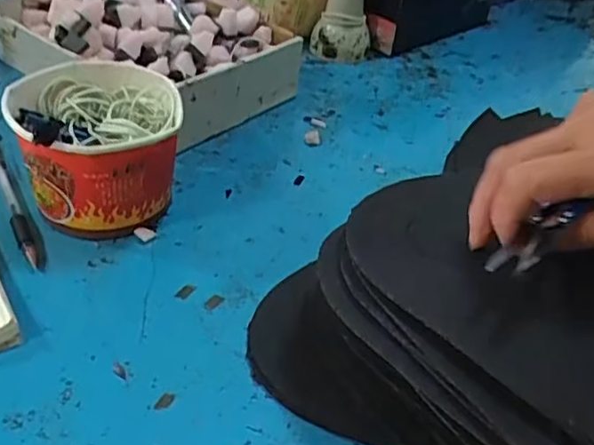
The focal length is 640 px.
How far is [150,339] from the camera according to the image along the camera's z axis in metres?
0.39

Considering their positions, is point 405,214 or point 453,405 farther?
point 405,214

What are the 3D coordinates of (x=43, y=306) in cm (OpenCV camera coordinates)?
(-15.8, 5.2, 40.2)

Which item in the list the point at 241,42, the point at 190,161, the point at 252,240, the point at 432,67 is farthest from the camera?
the point at 432,67

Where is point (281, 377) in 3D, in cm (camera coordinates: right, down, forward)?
(-0.9, 9.0, 37.3)

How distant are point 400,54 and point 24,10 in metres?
0.41

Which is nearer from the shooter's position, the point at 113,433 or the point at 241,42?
the point at 113,433

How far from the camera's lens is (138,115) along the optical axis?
1.558 ft

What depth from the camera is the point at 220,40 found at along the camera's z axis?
609 millimetres

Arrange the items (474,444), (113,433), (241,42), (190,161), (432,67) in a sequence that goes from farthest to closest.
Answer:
(432,67) > (241,42) > (190,161) > (113,433) > (474,444)

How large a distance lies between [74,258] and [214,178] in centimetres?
13.4

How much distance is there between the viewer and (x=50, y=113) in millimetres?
471

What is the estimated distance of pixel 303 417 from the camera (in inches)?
14.04

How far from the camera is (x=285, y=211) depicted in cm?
50.1

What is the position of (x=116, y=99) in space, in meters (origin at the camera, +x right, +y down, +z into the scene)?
(-0.136, -0.094, 0.484)

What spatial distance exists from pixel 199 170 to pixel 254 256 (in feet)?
0.38

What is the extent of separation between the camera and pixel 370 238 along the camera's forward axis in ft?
1.13

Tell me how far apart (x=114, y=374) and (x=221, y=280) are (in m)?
0.10

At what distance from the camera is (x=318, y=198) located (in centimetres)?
51.3

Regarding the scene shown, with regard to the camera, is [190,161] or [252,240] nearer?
[252,240]

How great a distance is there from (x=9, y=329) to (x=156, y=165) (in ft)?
0.44

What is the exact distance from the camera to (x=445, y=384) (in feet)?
0.94

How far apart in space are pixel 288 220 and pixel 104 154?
0.15 metres
